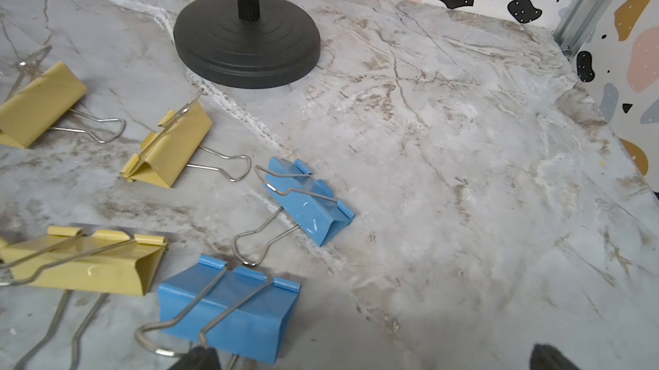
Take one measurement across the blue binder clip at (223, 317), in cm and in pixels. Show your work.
True size ≈ 5.2 cm
Edges: (158, 297), (282, 335)
Size in the image = √((282 - 158)² + (335 - 297)²) = 130 px
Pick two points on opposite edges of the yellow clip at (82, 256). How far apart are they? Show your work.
True size ≈ 2.2 cm
Edges: (80, 290), (84, 237)
Size in the image = √((84 - 80)² + (290 - 237)²) = 53 px
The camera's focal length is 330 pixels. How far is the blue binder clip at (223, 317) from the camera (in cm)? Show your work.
Depth = focal length × true size / size in the image = 330 × 5.2 / 130 = 13.2 cm
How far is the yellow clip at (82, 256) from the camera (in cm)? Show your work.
Depth = focal length × true size / size in the image = 330 × 2.2 / 53 = 13.7 cm
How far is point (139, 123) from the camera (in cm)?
20.6
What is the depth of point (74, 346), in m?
0.133
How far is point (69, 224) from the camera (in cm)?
16.1
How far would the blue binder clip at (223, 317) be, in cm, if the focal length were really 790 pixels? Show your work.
Depth = focal length × true size / size in the image = 790 × 5.2 / 130 = 31.6 cm
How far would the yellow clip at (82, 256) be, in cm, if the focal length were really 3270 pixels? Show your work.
Depth = focal length × true size / size in the image = 3270 × 2.2 / 53 = 135.7 cm
